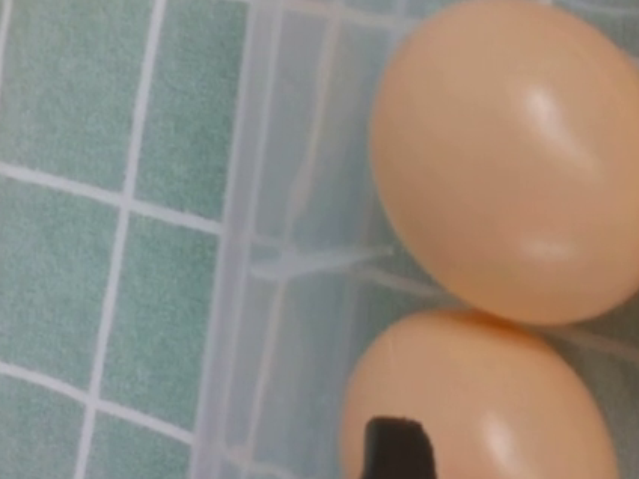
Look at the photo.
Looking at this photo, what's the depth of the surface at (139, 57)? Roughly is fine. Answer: ~193 millimetres
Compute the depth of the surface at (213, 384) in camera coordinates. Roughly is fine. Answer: ~192 millimetres
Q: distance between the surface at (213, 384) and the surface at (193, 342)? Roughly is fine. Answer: ~10 millimetres
